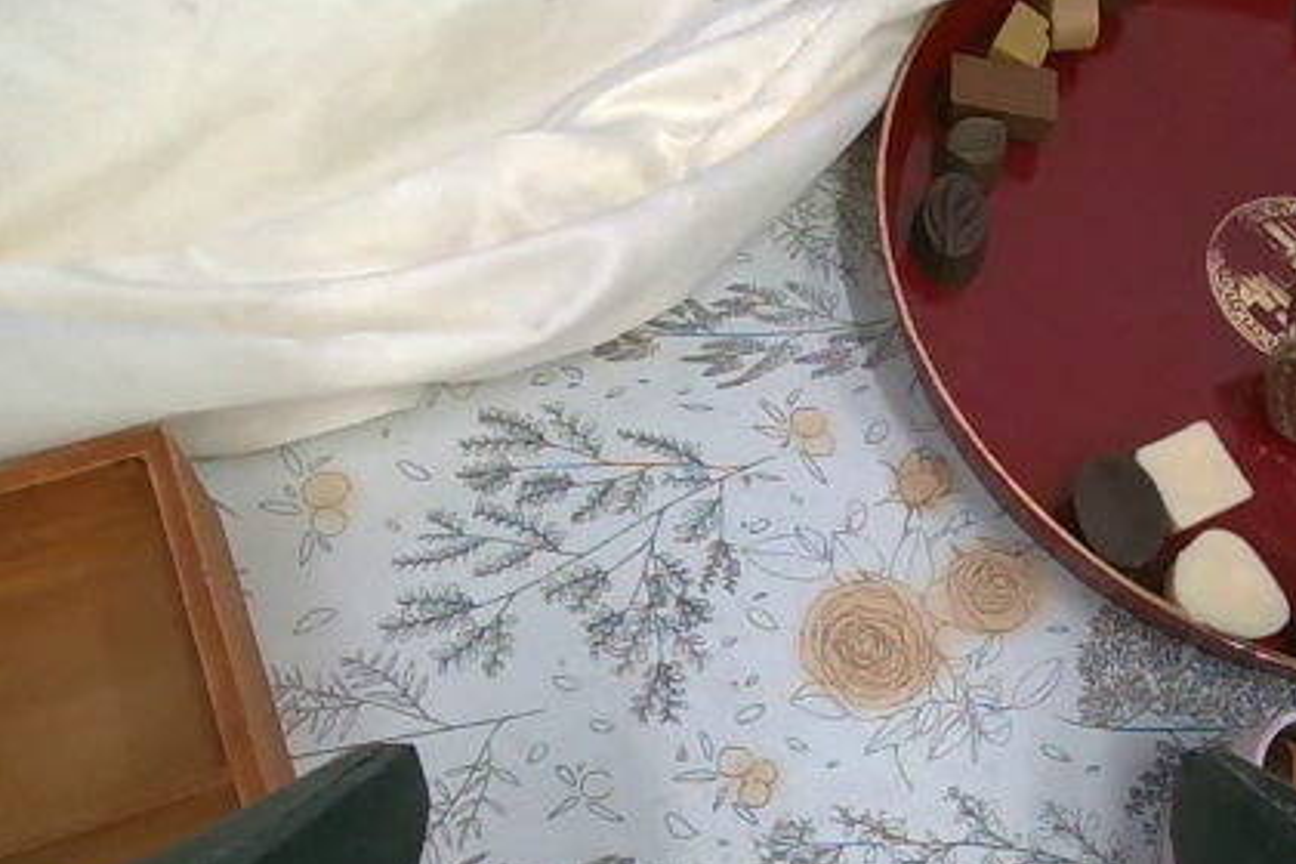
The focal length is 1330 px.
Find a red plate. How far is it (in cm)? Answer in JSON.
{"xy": [1251, 152], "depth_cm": 45.7}
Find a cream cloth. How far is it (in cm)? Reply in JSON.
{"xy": [288, 152], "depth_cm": 37.0}
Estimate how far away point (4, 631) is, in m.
0.334
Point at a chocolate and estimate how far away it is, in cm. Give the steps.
Pixel: (1124, 523)
Edges: (1079, 469), (1159, 550)
Span in pixels = sqrt((1159 - 1079)^2 + (550 - 469)^2) = 114 px
Actual span: about 3.2 cm
Distance = focal length * actual span / span in pixels = 1330 * 3.2 / 114 = 37.3 cm
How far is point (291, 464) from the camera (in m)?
0.367
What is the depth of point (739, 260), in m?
0.414
